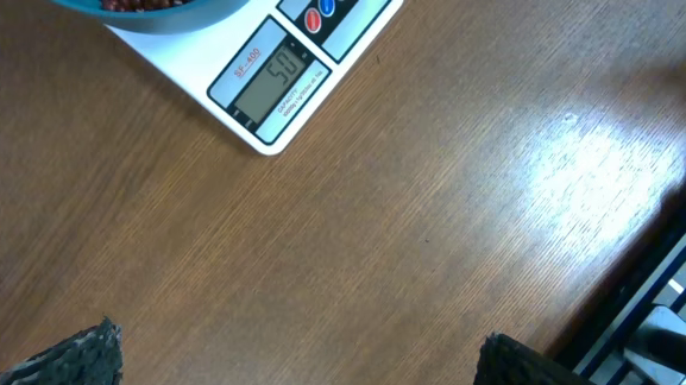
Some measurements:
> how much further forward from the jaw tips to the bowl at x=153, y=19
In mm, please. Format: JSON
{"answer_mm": 139}
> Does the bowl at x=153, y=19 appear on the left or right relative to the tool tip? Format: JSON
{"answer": "left"}
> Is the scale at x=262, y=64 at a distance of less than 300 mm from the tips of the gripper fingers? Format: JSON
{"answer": true}
